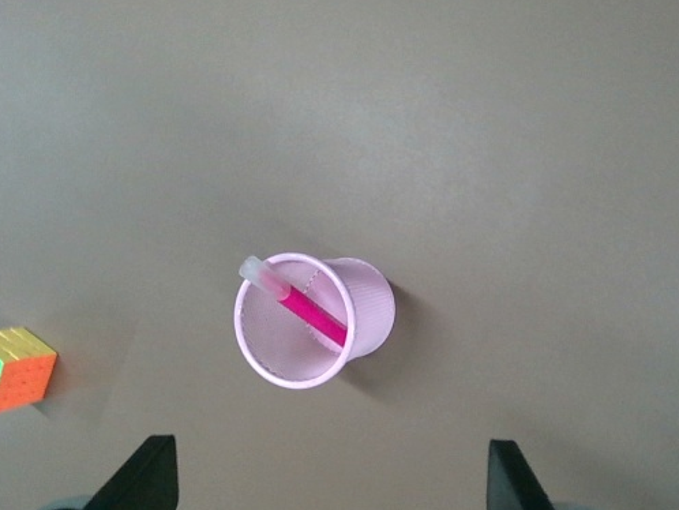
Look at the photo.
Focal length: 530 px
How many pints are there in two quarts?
Four pints
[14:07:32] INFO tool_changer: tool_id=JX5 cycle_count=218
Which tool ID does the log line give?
JX5
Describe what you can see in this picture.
A pale pink mesh cup with a bright pink marker in it stands on a plain grey surface, with part of a colourful cube at the left edge and two dark gripper fingers at the bottom.
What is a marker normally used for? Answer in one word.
Drawing
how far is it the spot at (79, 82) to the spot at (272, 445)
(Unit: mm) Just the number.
408
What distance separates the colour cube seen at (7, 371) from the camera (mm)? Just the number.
524
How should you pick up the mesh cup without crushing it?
Grip it gently by the rim
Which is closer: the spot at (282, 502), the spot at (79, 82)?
spot at (282, 502)
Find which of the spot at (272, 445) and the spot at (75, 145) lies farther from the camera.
spot at (75, 145)
